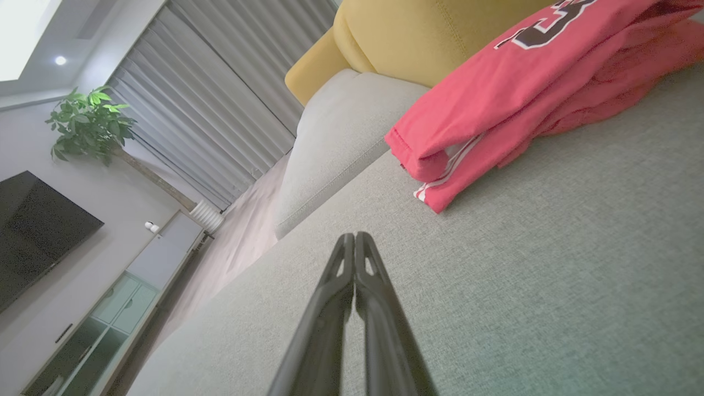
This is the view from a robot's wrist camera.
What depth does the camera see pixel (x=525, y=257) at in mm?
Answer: 168 mm
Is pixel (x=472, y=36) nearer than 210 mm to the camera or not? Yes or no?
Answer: No
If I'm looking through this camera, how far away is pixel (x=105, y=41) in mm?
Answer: 2954 mm
